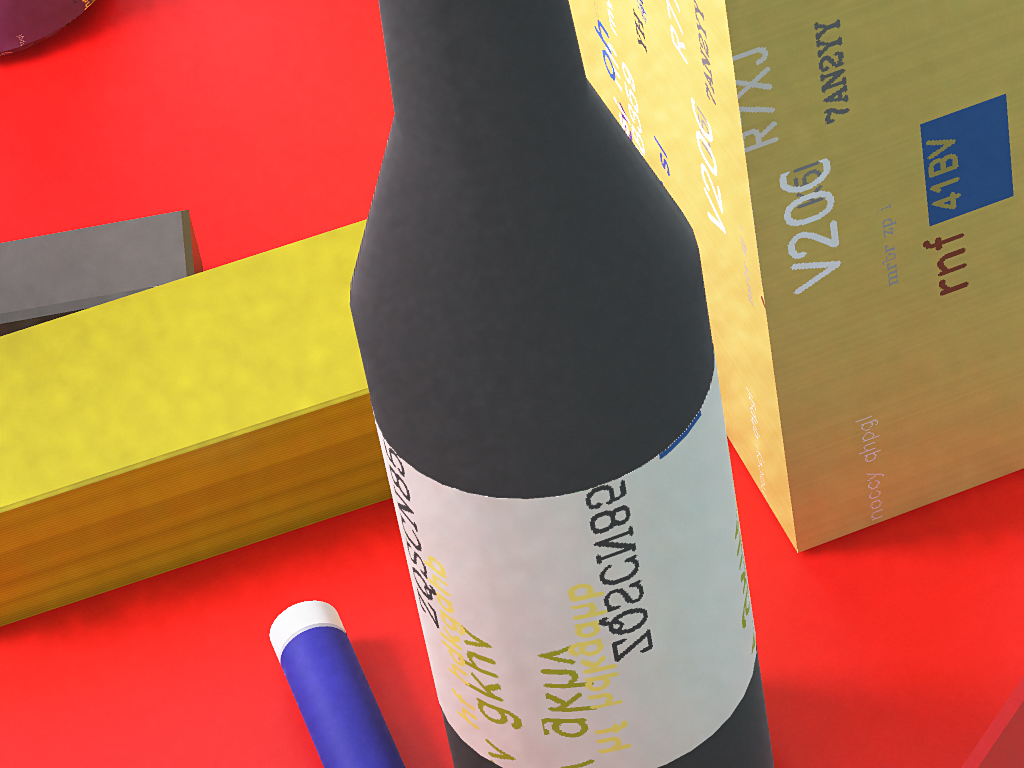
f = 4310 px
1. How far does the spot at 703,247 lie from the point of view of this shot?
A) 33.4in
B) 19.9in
A
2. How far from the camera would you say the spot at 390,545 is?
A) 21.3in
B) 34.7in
B
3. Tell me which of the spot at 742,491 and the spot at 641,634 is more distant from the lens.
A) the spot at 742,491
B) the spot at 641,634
A
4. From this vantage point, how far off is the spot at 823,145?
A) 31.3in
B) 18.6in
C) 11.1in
A
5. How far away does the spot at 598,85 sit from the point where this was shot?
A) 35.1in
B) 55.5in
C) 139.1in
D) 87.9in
A
